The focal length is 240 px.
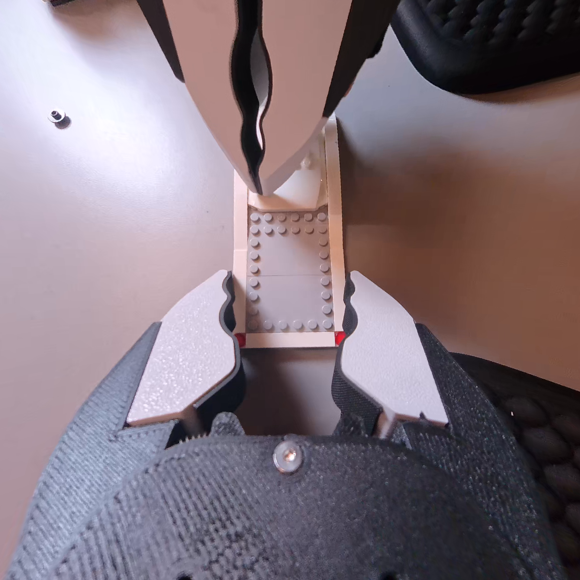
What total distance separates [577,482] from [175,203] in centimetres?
24.7

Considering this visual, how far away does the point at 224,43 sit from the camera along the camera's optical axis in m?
0.084

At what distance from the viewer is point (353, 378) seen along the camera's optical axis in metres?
0.070

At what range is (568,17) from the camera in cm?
16.6

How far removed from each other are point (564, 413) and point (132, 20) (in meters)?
0.372

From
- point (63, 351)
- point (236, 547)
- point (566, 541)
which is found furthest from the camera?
point (63, 351)

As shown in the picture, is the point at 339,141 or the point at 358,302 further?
the point at 339,141

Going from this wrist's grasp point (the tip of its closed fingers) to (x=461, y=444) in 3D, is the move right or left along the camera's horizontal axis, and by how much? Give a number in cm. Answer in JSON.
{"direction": "right", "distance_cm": 4.0}

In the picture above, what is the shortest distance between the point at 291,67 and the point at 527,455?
186 millimetres

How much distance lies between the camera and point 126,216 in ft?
0.501

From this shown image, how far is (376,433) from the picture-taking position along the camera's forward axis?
0.067 meters

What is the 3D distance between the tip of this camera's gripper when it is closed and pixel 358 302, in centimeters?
5.4

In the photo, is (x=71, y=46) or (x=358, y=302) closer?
(x=358, y=302)

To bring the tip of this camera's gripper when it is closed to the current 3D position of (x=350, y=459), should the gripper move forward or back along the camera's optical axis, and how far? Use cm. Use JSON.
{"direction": "back", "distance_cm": 9.5}

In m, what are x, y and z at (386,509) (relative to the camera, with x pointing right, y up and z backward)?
(0.017, -0.039, -0.043)

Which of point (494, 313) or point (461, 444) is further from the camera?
point (494, 313)

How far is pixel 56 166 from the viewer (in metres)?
0.160

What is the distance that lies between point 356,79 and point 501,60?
95mm

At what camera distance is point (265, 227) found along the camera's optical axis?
0.145 meters

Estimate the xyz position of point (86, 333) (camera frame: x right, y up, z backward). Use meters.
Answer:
(-0.114, -0.024, -0.136)

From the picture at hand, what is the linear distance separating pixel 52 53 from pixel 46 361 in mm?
224

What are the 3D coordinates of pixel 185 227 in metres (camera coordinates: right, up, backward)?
(-0.065, 0.039, -0.152)

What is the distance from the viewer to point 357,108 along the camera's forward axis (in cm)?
17.3

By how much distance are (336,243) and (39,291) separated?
0.176m

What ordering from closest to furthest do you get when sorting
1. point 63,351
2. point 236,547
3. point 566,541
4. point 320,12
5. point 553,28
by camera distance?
point 236,547
point 320,12
point 566,541
point 63,351
point 553,28

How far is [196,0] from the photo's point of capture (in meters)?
0.077

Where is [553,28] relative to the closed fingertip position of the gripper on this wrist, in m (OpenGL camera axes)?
(0.178, 0.167, -0.020)
